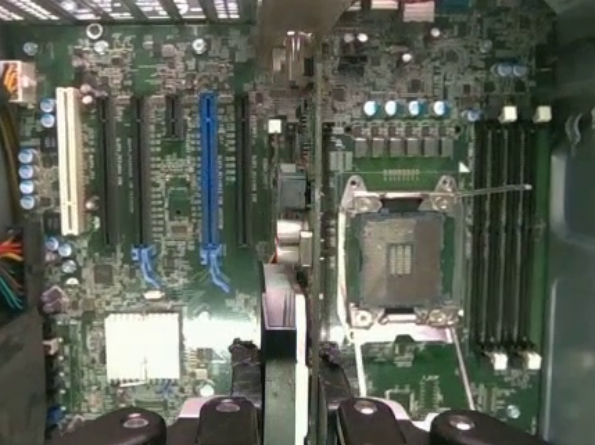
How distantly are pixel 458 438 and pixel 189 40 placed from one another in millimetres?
276

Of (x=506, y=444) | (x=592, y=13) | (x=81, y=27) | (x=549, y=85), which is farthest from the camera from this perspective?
(x=549, y=85)

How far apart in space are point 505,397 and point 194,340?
0.653 ft

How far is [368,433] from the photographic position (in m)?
0.10

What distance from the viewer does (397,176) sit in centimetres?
33.4

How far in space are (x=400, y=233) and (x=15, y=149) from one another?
9.30 inches

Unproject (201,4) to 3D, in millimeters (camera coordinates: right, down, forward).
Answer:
(-50, -113, 276)

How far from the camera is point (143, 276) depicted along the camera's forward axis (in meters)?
0.33

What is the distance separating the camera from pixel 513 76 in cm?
33.1

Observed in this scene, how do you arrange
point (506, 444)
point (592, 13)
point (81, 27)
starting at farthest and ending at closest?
point (81, 27) > point (592, 13) > point (506, 444)

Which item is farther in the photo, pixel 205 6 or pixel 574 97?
pixel 574 97

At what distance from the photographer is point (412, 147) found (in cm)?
32.7

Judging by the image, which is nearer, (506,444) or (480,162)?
(506,444)

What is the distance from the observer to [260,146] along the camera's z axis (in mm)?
325

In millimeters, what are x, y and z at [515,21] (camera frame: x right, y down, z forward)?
(130, -120, 327)

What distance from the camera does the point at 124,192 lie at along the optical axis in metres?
0.32

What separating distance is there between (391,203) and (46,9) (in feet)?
0.73

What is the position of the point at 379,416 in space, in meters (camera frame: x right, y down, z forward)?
(0.016, 0.037, 0.109)

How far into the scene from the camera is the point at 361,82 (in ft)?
1.06

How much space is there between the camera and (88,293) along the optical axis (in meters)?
0.33

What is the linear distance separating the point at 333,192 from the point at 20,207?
0.620 ft

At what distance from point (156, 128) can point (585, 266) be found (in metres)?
0.26

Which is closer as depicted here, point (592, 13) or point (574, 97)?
point (592, 13)
